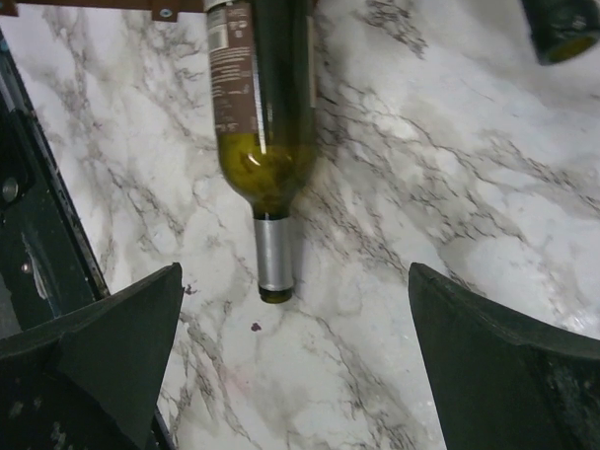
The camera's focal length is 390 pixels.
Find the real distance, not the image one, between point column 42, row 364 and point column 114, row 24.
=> Around 466 mm
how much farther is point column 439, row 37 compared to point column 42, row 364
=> Around 211 mm
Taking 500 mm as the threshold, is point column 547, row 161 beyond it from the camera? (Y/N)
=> N
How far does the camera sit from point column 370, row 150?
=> Around 303 mm
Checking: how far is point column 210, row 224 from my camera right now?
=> Around 364 mm
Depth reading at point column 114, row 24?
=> Around 433 mm
